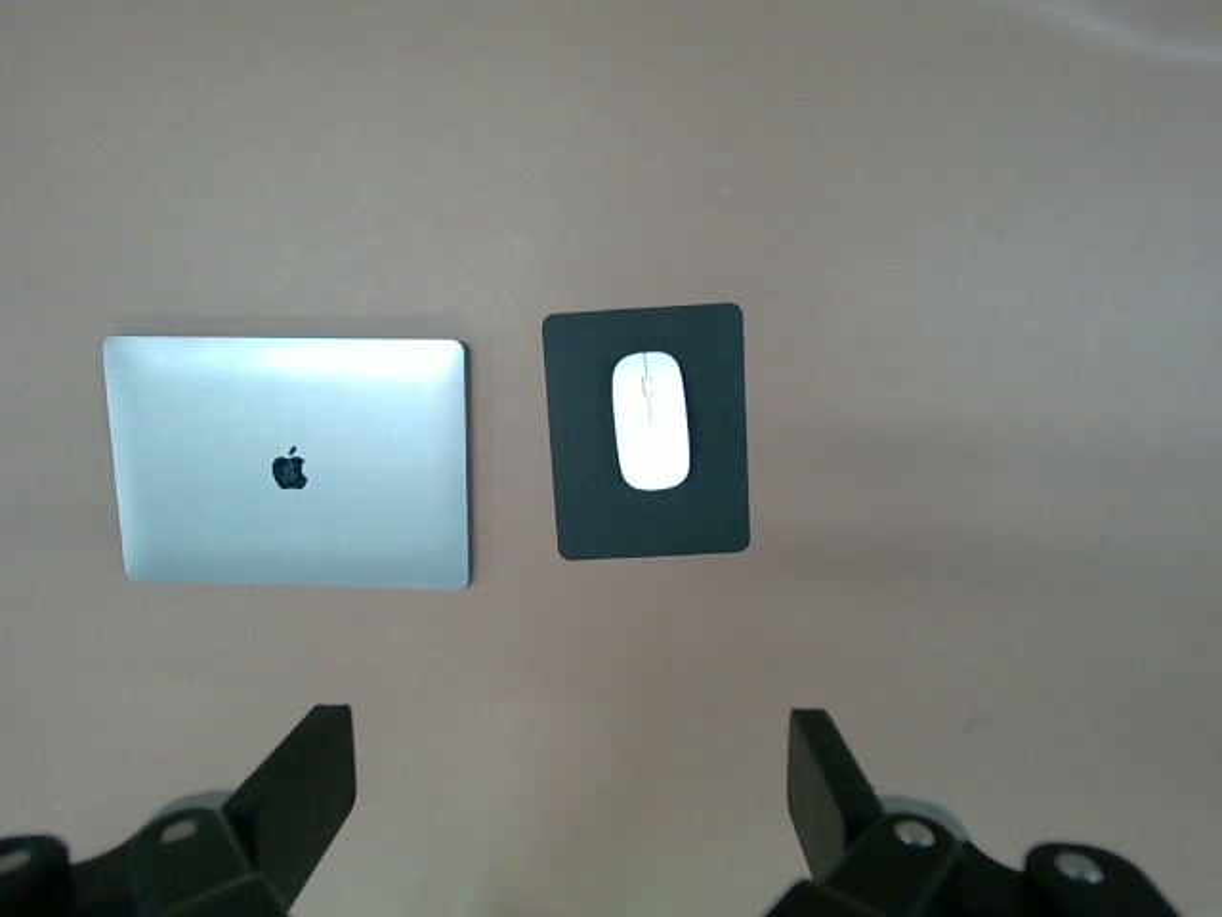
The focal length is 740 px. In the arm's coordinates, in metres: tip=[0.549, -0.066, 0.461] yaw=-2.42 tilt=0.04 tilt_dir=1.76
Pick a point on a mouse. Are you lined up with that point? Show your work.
Mouse: at (652, 419)
Spot straight below the gripper: (617, 471)
Error right in the image ≈ 0.028 m
Error up in the image ≈ 0.046 m
Image right, in the arm's axes = (cos(yaw), sin(yaw)) = (cos(-2.42), sin(-2.42)) = (-0.751, -0.661)
Image up, in the arm's axes = (-sin(yaw), cos(yaw)) = (0.661, -0.751)
Move = error right * image right + error up * image up = 0.028 * (-0.751, -0.661) + 0.046 * (0.661, -0.751) = (0.009, -0.053) m
Goal = tip + move = (0.549, -0.066) + (0.009, -0.053) = (0.558, -0.119) m
Length of the move = sqrt(0.009^2 + (-0.053)^2) = 0.054 m
Lined up (within 0.02 m)? 0.054 >= 0.02, so no
